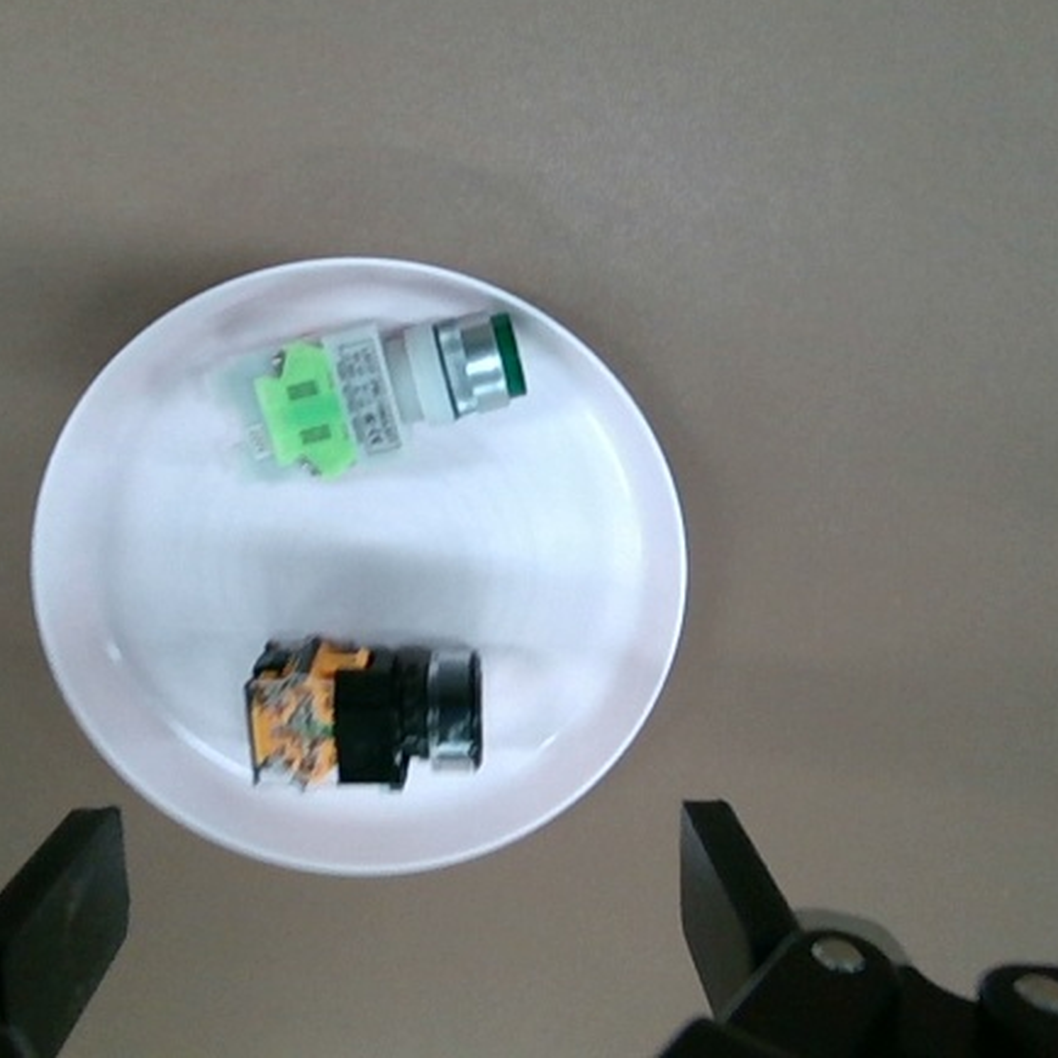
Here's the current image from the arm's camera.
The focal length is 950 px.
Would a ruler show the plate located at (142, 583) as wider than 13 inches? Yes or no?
no
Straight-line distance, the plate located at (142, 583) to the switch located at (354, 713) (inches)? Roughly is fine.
approx 3 inches
